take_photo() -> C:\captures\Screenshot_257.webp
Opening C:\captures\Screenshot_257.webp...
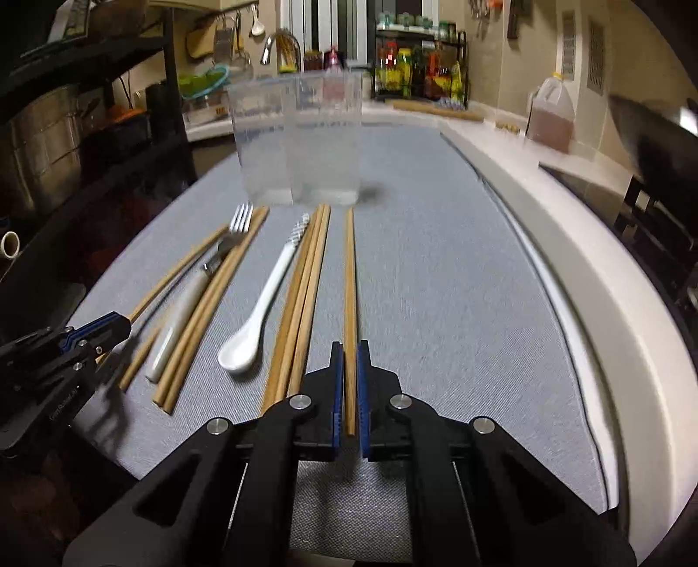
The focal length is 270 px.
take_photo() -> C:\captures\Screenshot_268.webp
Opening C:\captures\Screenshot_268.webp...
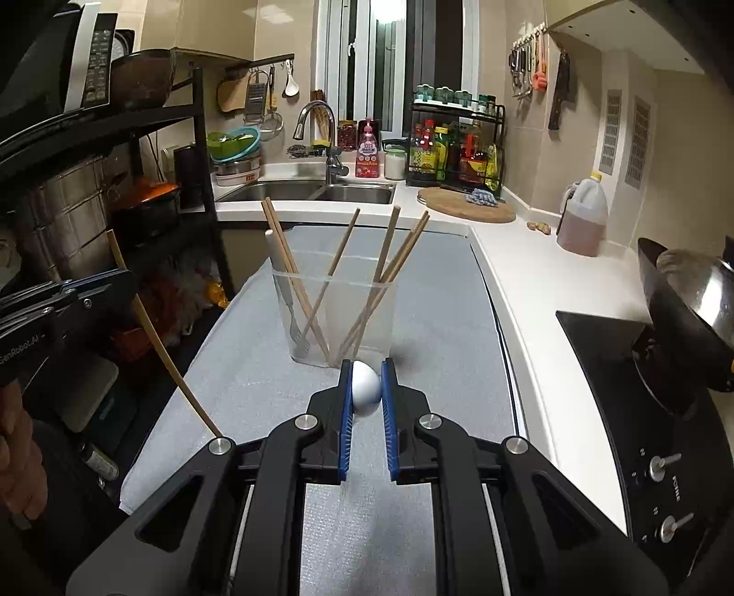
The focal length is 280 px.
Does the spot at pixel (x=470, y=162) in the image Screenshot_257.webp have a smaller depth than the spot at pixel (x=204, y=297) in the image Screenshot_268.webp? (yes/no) Yes
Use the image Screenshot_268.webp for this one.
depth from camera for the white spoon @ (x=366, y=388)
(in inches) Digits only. 4.5
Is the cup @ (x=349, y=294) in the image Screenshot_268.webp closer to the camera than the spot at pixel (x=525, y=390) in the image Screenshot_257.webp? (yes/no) No
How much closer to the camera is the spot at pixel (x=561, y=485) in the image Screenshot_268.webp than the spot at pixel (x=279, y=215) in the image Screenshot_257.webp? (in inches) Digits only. 9.4
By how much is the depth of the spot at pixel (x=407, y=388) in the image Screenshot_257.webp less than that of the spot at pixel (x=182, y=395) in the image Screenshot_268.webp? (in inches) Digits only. 7.1
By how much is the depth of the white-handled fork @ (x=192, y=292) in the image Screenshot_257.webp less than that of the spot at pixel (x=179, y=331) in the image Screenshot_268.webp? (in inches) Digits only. 24.2
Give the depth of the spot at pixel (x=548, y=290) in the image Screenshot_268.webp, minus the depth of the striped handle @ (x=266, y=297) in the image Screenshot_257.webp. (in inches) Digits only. 11.2
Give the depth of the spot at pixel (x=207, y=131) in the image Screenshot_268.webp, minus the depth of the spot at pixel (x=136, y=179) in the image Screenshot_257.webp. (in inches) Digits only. 19.4
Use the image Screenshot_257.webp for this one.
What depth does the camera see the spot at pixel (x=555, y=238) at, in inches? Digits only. 7.2
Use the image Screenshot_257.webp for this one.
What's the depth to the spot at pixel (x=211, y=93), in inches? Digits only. 34.0
